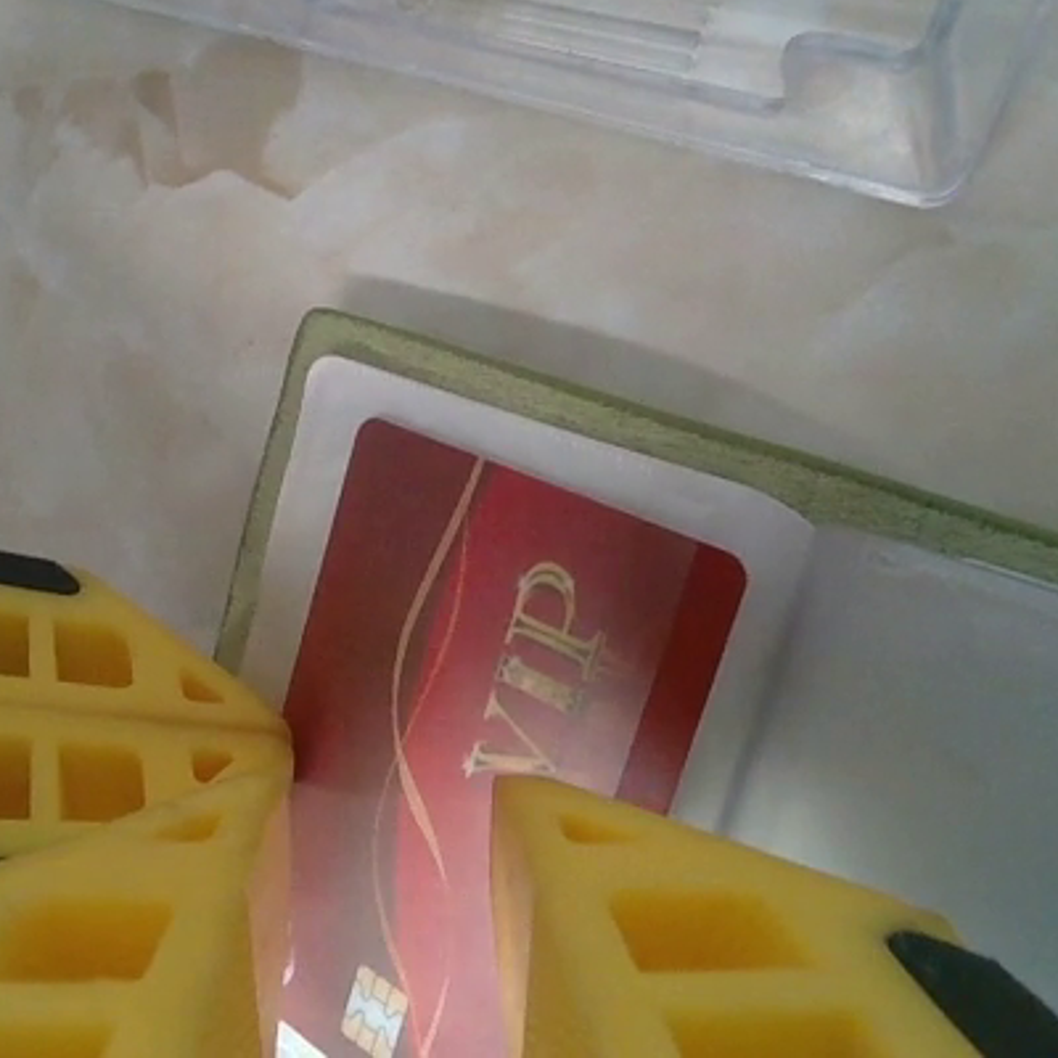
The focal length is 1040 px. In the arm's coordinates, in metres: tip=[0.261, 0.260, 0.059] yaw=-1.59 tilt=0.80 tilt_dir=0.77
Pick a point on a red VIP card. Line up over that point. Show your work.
Red VIP card: pixel (506, 622)
Spot straight below the gripper: (564, 756)
Error right in the image ~ -0.007 m
Error up in the image ~ 0.016 m
Image right, in the arm's axes = (cos(yaw), sin(yaw)) = (cos(-1.59), sin(-1.59)) = (-0.019, -1.000)
Image up, in the arm's axes = (-sin(yaw), cos(yaw)) = (1.000, -0.019)
Move = error right * image right + error up * image up = -0.007 * (-0.019, -1.000) + 0.016 * (1.000, -0.019) = (0.016, 0.007) m
New position = tip + move = (0.261, 0.260) + (0.016, 0.007) = (0.277, 0.267) m
Length of the move = sqrt(0.016**2 + 0.007**2) = 0.017 m
Already lined up (within 0.02 m)? 0.017 < 0.02, so yes
